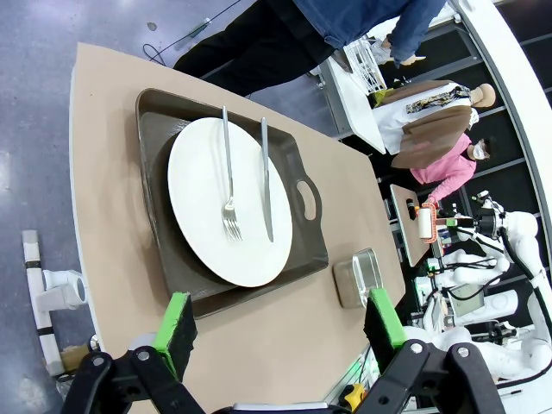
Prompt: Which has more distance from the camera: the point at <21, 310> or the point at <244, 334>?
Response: Probably the point at <21, 310>.

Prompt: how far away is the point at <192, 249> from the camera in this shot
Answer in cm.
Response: 38.2 cm.

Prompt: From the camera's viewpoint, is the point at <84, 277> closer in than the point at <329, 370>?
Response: Yes.

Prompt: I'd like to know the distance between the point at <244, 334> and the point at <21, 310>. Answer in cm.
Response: roughly 91.0 cm

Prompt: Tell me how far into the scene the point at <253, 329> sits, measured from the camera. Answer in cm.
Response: 42.7 cm or so.

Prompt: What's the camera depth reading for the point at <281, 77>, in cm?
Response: Maybe 108.4 cm.

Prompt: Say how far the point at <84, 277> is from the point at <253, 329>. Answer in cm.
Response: 24.9 cm or so.

